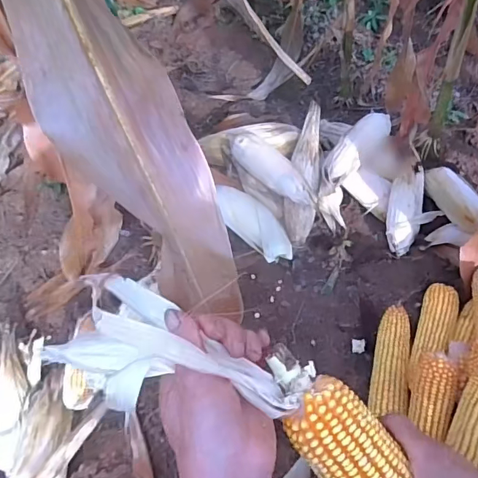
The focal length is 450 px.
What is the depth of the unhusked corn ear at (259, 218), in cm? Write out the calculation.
Edge pixels: (215, 190), (292, 257)
Physical size ≈ 20.9 cm
Apparent size = √((292 − 215)² + (257 − 190)²) = 102 px
Depth = focal length × physical size / apparent size = 450 × 20.9 / 102 = 92.2 cm
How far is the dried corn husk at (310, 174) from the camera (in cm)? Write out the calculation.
Edge pixels: (310, 102), (297, 248)
Physical size ≈ 31.5 cm
Apparent size = √((310 − 297)² + (248 − 102)²) = 147 px
Depth = focal length × physical size / apparent size = 450 × 31.5 / 147 = 96.4 cm
